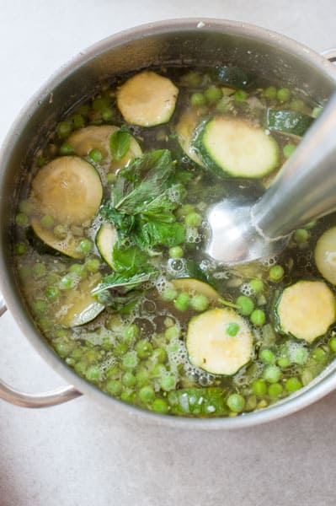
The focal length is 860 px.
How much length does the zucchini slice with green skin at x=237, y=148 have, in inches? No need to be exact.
approximately 2 in
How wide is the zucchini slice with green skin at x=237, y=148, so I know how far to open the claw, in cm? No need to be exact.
approximately 3 cm
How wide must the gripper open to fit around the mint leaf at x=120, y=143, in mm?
approximately 12 mm
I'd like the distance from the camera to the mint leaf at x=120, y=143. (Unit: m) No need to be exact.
approximately 0.51 m
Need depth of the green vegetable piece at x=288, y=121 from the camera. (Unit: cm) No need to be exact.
approximately 52 cm
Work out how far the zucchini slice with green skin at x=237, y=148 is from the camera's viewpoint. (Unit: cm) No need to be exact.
approximately 51 cm
